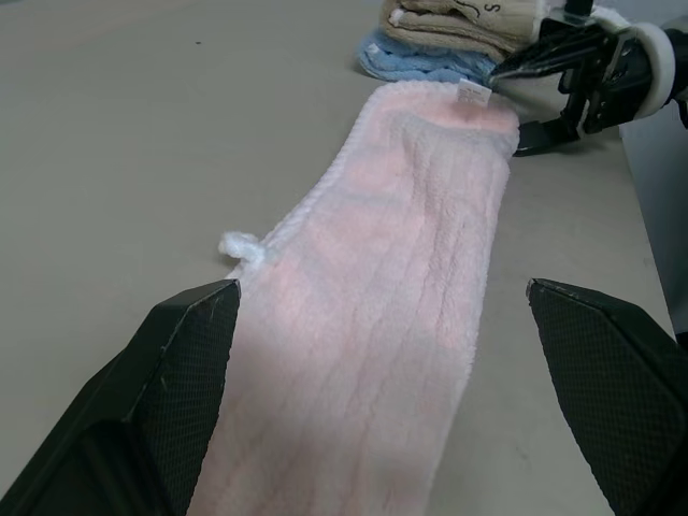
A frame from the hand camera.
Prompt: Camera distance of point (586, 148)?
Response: 13.2 inches.

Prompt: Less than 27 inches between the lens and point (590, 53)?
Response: Yes.

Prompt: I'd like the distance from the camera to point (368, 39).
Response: 16.5 inches.

